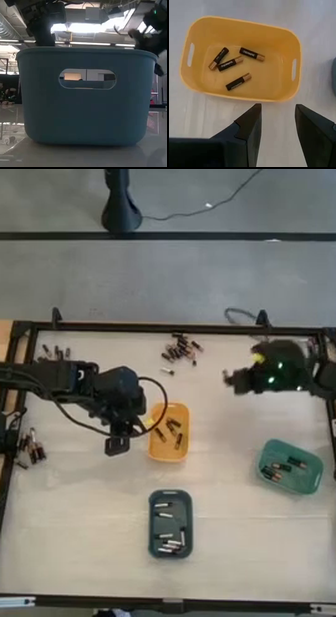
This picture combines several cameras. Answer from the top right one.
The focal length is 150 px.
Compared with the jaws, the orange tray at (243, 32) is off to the left.
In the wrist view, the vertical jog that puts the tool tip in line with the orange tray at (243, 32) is 0.052 meters up.
